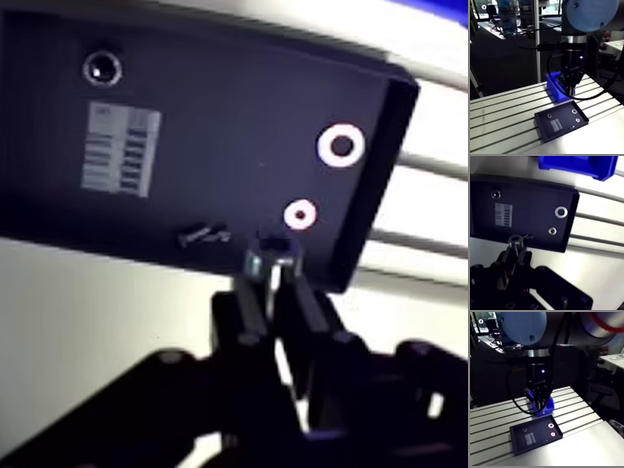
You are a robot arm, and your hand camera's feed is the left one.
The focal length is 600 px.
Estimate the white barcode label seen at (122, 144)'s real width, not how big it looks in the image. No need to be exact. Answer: 4 cm
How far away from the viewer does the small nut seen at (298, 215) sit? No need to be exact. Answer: Estimated at 32 cm.
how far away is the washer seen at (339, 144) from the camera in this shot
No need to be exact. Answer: That's 30 cm.
